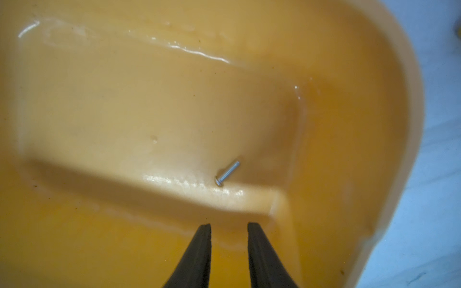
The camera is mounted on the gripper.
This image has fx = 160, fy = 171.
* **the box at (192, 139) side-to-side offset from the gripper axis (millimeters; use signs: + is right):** -28
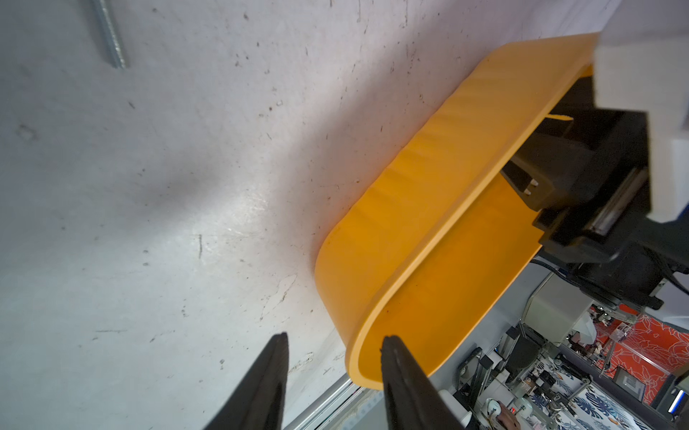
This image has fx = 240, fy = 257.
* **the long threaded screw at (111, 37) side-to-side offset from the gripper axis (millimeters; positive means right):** -69
